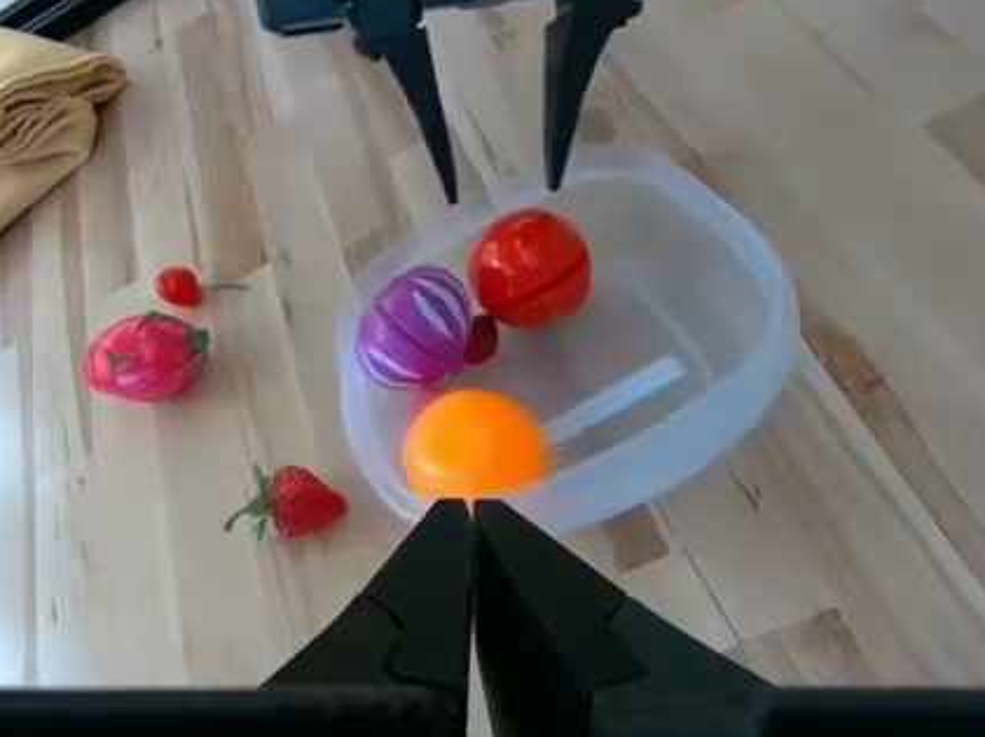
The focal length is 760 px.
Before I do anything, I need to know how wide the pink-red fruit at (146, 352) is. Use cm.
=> 5.9 centimeters.
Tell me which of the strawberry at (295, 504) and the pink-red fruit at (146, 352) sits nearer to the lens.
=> The strawberry.
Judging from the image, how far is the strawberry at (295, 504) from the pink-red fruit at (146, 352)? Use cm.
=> 12.5 centimeters.
